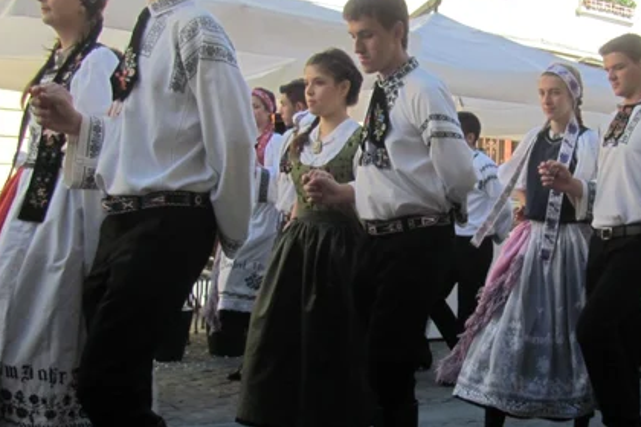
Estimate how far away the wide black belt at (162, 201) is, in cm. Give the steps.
Endpoints: (102, 206), (209, 198)
Real size ≈ 30.0 cm
Size in pixels = √((209 - 102)² + (206 - 198)²) = 107 px
Focal length ≈ 1170 px
Depth = focal length · real size / size in pixels = 1170 · 30.0 / 107 = 328.0 cm
